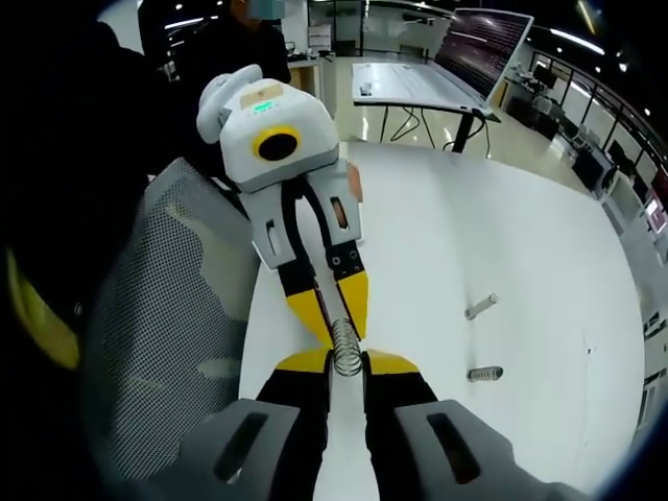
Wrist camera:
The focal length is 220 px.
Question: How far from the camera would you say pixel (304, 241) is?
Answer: About 30.9 cm

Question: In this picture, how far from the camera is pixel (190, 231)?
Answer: About 20.4 cm

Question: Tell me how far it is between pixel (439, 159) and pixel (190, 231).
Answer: About 47.6 cm

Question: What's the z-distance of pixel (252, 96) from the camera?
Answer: About 9.3 cm

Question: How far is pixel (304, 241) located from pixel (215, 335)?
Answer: About 17.6 cm

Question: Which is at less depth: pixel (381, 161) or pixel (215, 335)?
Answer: Pixel (215, 335)

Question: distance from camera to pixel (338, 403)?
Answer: About 19.9 cm

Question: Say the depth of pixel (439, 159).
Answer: About 41.8 cm

